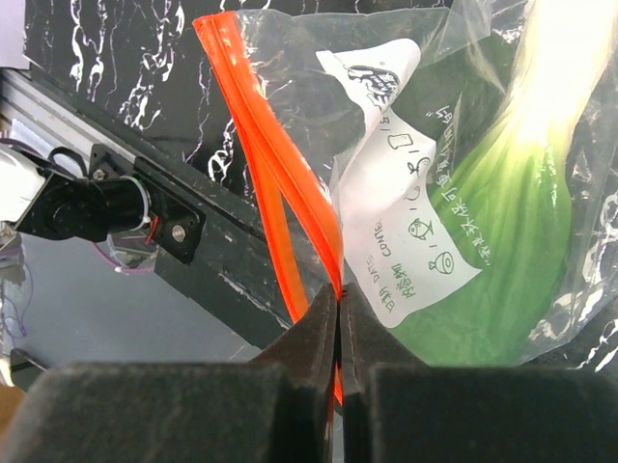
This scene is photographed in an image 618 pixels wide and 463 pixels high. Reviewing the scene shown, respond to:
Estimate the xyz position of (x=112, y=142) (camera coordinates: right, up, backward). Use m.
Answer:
(-0.244, 0.112, -0.544)

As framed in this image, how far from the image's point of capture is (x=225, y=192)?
1.494 ft

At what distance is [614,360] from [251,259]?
337mm

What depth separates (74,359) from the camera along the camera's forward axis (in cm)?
71.0

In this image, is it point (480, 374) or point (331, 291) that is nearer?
point (480, 374)

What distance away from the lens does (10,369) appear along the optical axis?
0.818 metres

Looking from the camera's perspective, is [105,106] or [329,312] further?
[105,106]

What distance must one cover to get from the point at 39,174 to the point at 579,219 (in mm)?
451

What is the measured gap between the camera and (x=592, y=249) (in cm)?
27.6

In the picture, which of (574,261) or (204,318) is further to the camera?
(204,318)

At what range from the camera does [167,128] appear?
1.583 ft

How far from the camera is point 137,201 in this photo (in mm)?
495

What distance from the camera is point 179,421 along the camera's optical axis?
0.032 m

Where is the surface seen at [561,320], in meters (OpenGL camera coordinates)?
(0.188, -0.066, -0.295)

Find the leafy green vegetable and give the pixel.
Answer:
(504, 212)

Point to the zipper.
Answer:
(267, 125)

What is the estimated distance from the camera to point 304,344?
0.090 metres

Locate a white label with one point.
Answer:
(407, 231)

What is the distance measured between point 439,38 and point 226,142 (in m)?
0.235

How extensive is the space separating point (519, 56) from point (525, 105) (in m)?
0.035
